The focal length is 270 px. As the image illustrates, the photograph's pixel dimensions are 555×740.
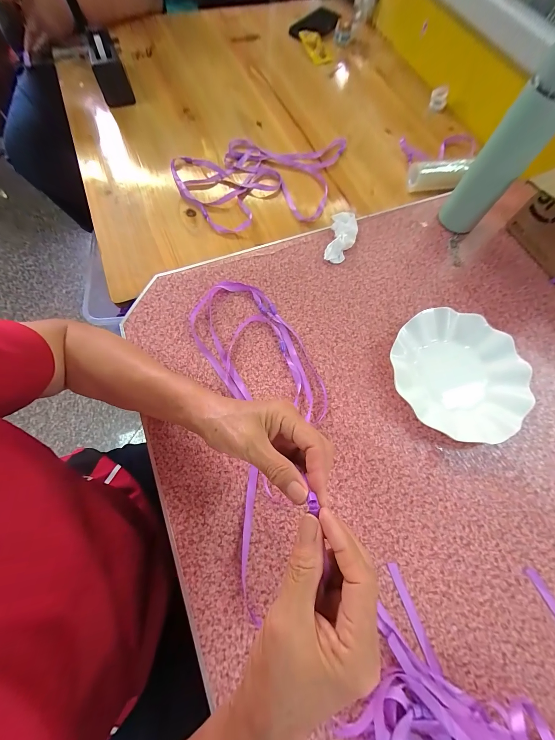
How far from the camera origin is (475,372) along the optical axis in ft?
1.219

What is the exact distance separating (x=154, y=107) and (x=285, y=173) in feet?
1.163

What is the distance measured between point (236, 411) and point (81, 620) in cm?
21.1

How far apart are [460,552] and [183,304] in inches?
18.82

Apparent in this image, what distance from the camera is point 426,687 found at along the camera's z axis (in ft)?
0.844

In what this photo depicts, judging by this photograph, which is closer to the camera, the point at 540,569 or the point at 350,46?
the point at 540,569

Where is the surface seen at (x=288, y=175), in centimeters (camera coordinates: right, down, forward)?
(2.3, -39.0, 53.1)

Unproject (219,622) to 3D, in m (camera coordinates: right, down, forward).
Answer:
(-0.059, 0.260, 0.273)

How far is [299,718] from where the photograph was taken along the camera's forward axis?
14.9 centimetres

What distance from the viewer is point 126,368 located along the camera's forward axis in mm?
286

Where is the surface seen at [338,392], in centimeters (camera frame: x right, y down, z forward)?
(8.4, 3.1, 36.4)

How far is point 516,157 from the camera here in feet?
1.184

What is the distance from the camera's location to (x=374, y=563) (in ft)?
0.979

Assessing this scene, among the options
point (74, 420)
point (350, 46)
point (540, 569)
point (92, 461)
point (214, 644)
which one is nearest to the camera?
point (214, 644)

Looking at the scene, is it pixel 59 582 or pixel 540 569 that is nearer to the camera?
pixel 59 582

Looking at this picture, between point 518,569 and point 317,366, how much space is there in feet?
1.071

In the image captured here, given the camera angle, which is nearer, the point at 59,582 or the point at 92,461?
the point at 59,582

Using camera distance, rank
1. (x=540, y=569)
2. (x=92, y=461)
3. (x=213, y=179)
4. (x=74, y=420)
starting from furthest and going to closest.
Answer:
(x=74, y=420) > (x=213, y=179) > (x=92, y=461) > (x=540, y=569)

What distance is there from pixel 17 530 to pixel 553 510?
0.543 meters

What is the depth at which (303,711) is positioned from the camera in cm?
14.9

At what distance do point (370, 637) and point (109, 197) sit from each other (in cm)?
71.6

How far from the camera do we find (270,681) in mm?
154

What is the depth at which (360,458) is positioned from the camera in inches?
13.25
